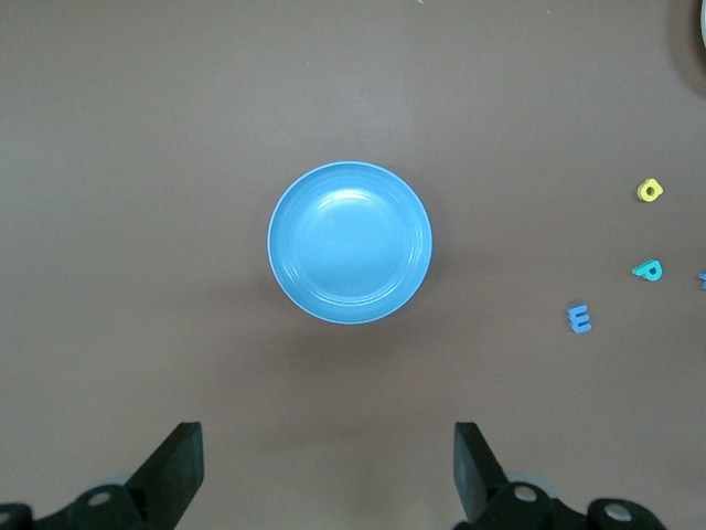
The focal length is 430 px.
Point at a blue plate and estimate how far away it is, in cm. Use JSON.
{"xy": [350, 242], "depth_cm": 53.4}
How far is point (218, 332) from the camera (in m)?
0.56
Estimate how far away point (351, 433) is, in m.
0.59
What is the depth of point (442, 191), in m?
0.53
